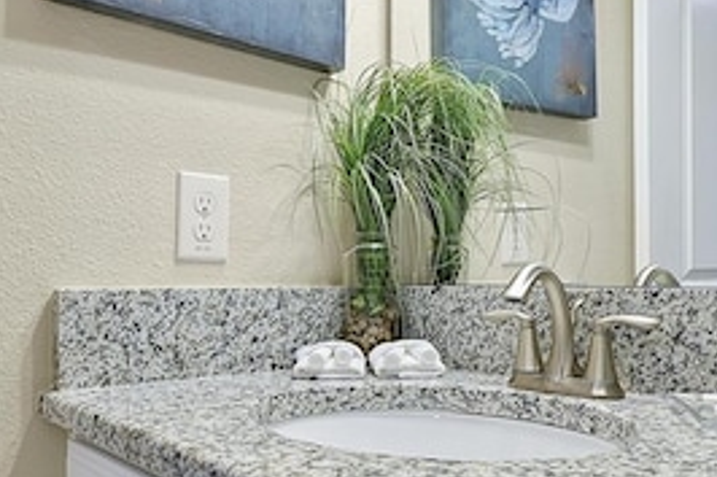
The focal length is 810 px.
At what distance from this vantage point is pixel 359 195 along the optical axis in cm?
126

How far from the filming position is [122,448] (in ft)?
2.54

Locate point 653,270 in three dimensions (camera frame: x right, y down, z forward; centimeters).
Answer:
(36, 4, 98)

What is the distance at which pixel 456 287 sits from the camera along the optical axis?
3.94 ft

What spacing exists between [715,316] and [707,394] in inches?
3.4

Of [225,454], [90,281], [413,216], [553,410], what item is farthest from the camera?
[413,216]

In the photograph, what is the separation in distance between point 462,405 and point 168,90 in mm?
576

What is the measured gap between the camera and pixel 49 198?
3.36 feet

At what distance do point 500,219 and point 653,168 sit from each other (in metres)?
0.26

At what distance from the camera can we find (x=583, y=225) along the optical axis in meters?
1.12

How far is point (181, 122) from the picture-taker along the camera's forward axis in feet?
3.74

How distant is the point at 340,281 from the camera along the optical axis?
1.29 meters

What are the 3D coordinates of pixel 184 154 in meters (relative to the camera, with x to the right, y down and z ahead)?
(-0.24, -0.11, 1.14)

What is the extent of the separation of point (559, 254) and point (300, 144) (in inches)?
16.6

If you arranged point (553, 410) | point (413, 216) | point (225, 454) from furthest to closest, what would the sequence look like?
point (413, 216)
point (553, 410)
point (225, 454)

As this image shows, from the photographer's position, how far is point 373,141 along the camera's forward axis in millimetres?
1259

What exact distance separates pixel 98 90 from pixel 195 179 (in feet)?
0.54

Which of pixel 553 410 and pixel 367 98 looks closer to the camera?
pixel 553 410

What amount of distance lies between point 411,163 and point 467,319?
25cm

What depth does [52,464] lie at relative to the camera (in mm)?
1003

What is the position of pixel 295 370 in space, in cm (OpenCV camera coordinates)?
(-8, 18, 108)

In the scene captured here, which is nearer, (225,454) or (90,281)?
(225,454)

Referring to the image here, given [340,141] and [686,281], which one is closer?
[686,281]
